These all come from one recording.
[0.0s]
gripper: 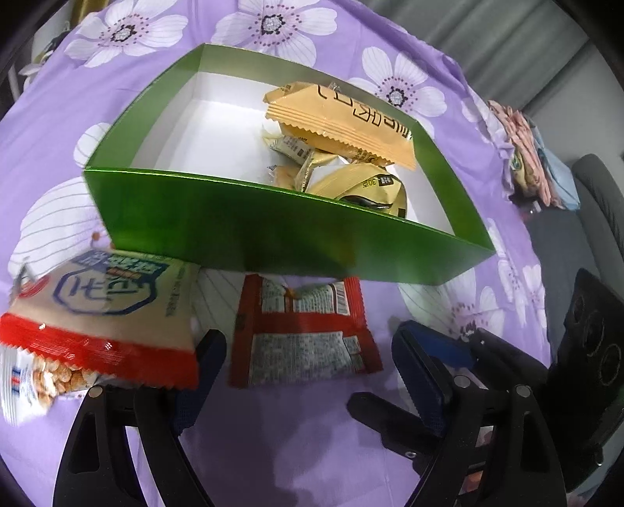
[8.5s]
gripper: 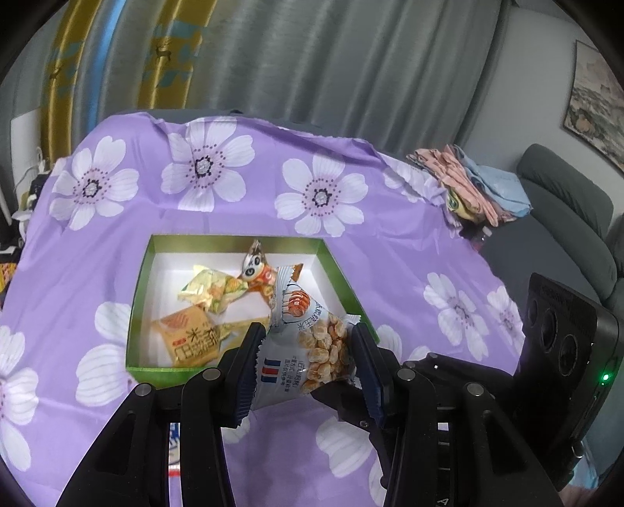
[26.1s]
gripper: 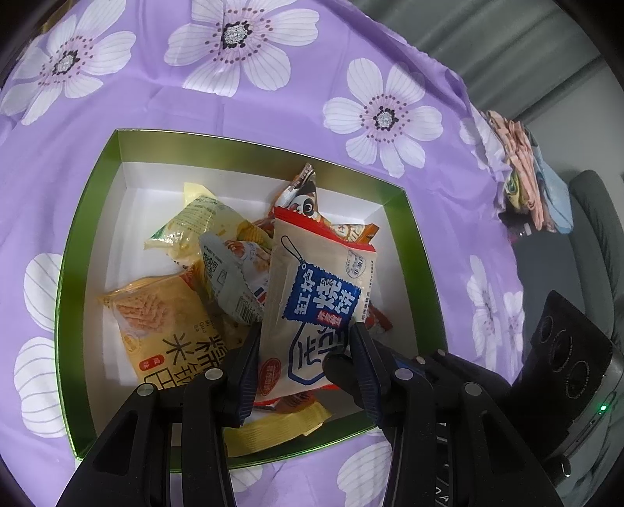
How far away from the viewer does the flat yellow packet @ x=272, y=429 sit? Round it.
0.10 metres.
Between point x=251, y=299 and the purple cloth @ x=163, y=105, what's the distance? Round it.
0.27 metres.
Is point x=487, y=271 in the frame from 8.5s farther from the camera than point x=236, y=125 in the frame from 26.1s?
Yes.
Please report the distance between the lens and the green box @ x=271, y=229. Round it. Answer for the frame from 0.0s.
0.10 metres.
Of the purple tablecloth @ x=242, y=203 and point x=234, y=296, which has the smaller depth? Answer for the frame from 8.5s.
Point x=234, y=296.
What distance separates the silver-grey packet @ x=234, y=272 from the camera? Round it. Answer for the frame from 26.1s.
0.12 metres.
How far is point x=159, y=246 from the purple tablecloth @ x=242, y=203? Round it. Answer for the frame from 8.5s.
0.28 metres.
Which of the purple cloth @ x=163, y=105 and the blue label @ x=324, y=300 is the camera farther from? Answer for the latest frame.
The purple cloth.
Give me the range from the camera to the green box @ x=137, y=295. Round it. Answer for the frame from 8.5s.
0.22 metres.
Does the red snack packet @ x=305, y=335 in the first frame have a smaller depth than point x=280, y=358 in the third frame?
No.
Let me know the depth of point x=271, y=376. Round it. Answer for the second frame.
0.10 metres.
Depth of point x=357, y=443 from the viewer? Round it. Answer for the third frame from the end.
0.11 metres.
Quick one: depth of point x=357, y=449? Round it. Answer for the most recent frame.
0.18 metres.
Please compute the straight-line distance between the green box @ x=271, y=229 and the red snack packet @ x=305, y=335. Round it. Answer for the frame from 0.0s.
0.06 metres.
